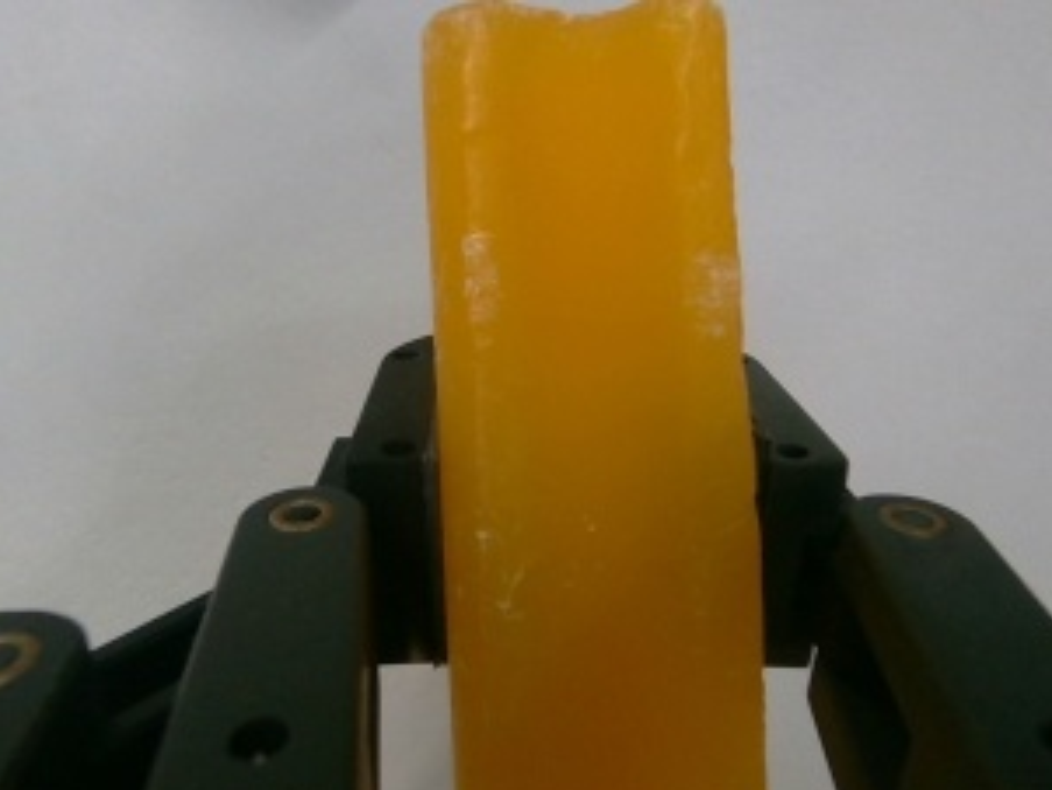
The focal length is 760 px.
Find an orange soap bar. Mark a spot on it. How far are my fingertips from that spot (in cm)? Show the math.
Where the fingertips would meet: at (547, 387), depth ≈ 10.8 cm
Orange soap bar: at (592, 417), depth ≈ 7.8 cm
Forward = object depth − fingertip depth = 7.8 − 10.8 = -3.0 cm
Right of the fingertips ≈ 0.3 cm
Down from the fingertips ≈ 0.4 cm
Distance = √(forward² + right² + down²) = √((-3.0)² + 0.3² + 0.4²) = 3.0 cm
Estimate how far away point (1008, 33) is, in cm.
19.7
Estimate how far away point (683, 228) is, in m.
0.080
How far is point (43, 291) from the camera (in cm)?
18.6
